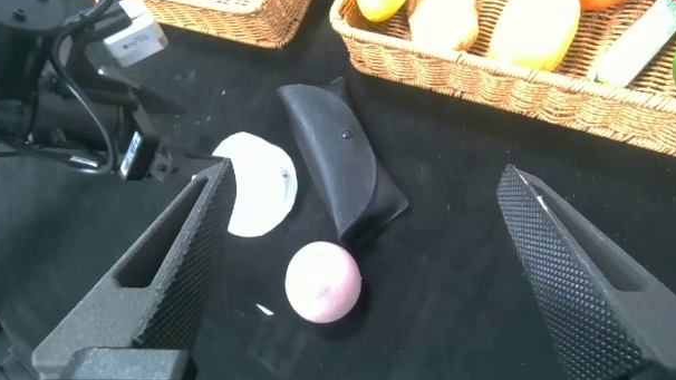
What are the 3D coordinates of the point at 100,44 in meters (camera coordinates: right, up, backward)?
(-0.180, 0.111, -0.274)

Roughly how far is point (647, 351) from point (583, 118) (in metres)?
0.276

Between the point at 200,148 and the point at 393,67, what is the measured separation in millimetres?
248

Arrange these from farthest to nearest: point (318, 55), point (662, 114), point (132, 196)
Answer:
1. point (132, 196)
2. point (318, 55)
3. point (662, 114)

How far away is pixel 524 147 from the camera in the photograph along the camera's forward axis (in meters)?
0.316

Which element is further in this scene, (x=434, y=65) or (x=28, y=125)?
(x=434, y=65)

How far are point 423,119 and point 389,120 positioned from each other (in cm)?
3.3

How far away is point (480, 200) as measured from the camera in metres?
0.317

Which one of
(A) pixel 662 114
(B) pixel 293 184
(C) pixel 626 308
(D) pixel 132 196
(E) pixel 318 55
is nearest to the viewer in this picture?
(C) pixel 626 308

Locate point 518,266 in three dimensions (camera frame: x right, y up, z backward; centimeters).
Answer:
(14.7, -6.3, -29.3)

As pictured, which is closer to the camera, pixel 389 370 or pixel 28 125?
pixel 28 125

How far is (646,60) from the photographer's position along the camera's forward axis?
277 mm

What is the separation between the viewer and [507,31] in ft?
0.957

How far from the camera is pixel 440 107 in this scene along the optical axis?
352 mm

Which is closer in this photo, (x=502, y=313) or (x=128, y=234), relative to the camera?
(x=502, y=313)

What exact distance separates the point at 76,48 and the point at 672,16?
0.446 metres

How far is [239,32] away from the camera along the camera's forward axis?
44.3 cm

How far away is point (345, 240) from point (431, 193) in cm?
9.0

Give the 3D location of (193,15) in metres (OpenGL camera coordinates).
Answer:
(-0.180, 0.218, -0.451)

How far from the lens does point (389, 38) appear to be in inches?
12.18

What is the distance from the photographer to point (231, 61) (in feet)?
1.514

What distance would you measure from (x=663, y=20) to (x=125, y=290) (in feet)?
1.288

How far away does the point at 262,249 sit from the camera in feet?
1.233
